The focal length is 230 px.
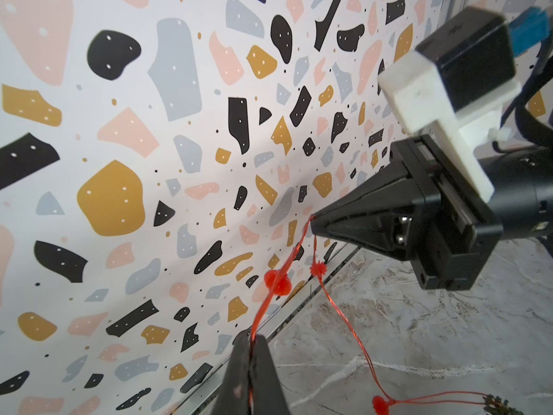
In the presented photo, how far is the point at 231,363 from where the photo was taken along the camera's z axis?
0.246ft

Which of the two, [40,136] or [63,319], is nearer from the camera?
[40,136]

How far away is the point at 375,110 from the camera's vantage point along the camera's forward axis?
18.66 inches

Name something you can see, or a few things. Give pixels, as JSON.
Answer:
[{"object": "string lights", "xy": [277, 282]}]

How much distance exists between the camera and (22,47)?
130 mm

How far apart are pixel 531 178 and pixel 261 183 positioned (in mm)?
237

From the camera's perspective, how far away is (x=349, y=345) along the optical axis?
0.391 meters

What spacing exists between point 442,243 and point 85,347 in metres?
0.321

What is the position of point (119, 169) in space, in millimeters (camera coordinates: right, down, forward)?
(-135, -30, 188)

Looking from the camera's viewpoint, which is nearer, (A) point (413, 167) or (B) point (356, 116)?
(A) point (413, 167)

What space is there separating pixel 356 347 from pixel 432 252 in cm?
28.5

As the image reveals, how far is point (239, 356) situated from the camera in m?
0.078

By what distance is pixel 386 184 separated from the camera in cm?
18.0

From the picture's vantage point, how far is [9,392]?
175 mm

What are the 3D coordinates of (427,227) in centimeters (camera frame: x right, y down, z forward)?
(10.3, 1.3, 17.2)

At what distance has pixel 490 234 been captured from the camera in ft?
0.464

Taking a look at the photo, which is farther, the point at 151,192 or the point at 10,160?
the point at 151,192

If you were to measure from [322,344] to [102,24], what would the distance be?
1.497 feet
